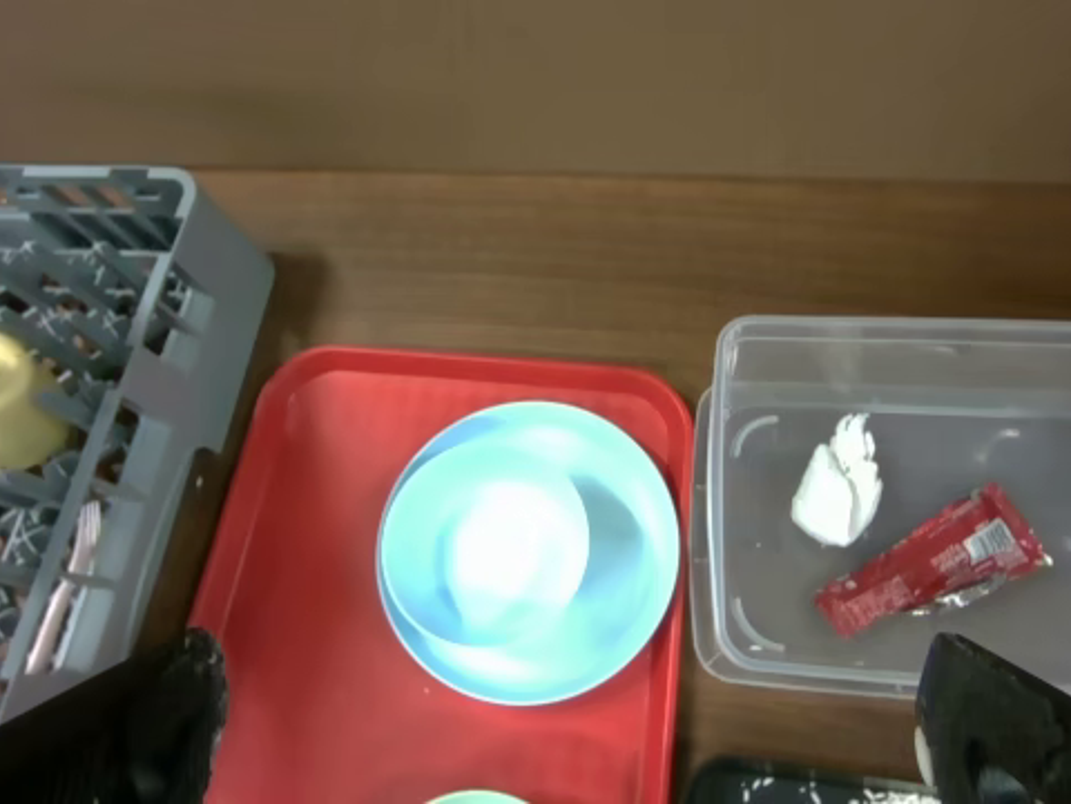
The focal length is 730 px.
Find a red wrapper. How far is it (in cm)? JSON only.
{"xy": [976, 546], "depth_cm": 41.6}
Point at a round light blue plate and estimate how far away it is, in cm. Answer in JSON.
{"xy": [545, 668], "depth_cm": 42.4}
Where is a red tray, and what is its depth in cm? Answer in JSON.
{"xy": [351, 729], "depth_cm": 42.5}
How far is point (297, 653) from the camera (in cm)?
44.5
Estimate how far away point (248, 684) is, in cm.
44.0
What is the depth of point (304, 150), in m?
0.587
